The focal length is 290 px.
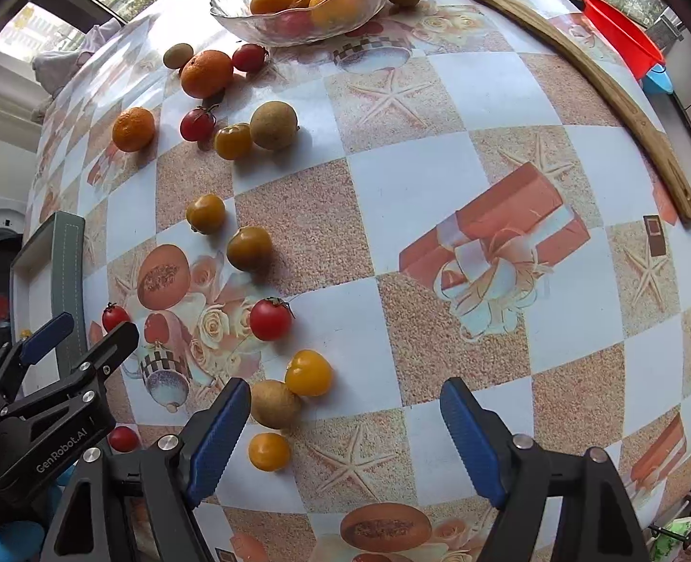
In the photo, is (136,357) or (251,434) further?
(136,357)

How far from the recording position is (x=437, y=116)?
5.22 inches

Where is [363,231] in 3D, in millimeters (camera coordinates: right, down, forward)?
(9, -23, 136)

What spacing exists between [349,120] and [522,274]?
4.61 inches

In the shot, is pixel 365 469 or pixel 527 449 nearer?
pixel 527 449

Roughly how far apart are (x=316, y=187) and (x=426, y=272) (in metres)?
0.07

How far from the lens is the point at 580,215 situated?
114 millimetres

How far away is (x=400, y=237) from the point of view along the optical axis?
132 mm

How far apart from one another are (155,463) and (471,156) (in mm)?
175

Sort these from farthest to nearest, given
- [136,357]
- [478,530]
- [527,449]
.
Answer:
[136,357], [478,530], [527,449]

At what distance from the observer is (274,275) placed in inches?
5.65

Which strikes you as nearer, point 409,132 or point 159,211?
point 409,132

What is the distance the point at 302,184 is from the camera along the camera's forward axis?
144 millimetres

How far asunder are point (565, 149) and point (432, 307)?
12.0cm

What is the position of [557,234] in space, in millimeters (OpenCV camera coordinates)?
(105, -25, 116)

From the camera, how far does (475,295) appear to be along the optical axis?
0.12 m

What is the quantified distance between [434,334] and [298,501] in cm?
12.2

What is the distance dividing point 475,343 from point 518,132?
114 mm

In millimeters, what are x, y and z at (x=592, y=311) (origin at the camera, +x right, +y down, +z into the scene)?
(125, 12, 110)

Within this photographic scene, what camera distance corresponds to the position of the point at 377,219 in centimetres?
13.5

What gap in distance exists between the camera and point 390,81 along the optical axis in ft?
0.46

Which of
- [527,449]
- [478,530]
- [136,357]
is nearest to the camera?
[527,449]

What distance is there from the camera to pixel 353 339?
0.437 ft
